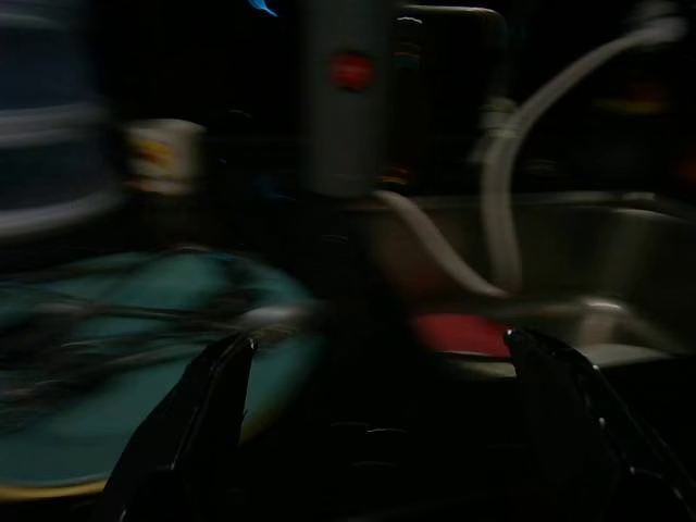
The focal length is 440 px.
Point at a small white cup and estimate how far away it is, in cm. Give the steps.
Location: (165, 146)
Opposite edges: (165, 119), (165, 194)
Size in the image = 194 - 119 = 75 px
Physical size ≈ 9.9 cm
Distance from the camera = focal length × physical size / size in the image = 440 × 9.9 / 75 = 58.1 cm
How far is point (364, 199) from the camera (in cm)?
60.1
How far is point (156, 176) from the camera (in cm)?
56.6
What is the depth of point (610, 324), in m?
0.724
